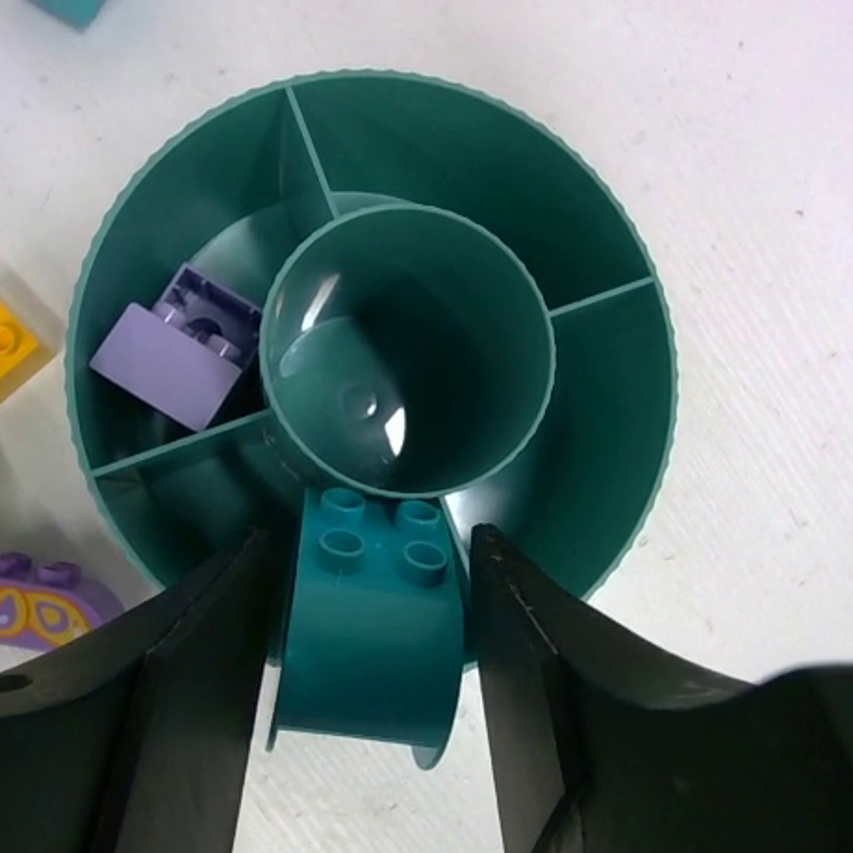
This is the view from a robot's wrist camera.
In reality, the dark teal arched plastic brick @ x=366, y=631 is 3.2 centimeters wide.
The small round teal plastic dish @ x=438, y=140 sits 20.0 centimeters from the camera.
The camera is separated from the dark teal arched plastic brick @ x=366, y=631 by 12.8 centimeters.
